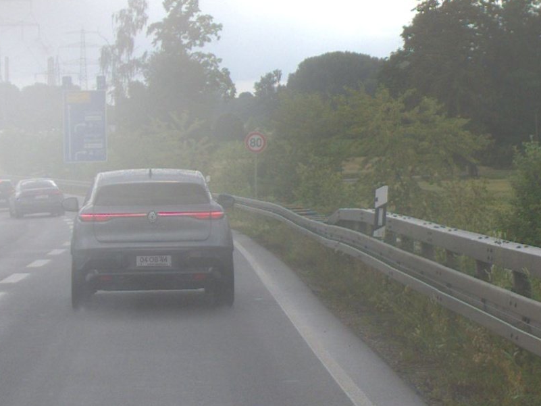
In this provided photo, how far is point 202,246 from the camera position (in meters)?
23.7

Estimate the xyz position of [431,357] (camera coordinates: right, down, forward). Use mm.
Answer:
(1243, 1178, 17907)

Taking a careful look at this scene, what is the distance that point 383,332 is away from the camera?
21.0m

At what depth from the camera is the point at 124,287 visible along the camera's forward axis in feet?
77.4

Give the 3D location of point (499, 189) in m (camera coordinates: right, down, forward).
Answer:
(7.21, -0.43, 73.36)

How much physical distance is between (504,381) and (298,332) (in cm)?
489

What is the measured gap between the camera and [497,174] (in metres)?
73.2

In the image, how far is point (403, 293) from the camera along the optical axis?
80.0 feet

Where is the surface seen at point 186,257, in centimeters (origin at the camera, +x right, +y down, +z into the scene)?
(-86, 55, 2369)

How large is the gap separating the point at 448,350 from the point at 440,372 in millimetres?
773

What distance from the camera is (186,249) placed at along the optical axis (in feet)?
77.5

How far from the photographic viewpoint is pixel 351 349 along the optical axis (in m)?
18.8

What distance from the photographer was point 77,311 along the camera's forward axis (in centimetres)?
2404

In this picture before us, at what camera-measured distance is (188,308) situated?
24332 millimetres

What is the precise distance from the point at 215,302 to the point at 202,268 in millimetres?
389
